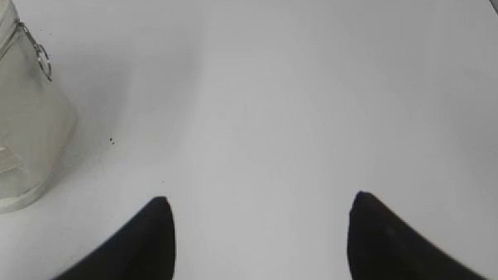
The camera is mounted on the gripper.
[request] how far is the bag near (25,125) in front of gripper along the direction its pointing
A rough figure will do.
[reply] About 22 cm.
[request] The bag near (25,125), left of the hand or right of it?
[reply] Left, I think.
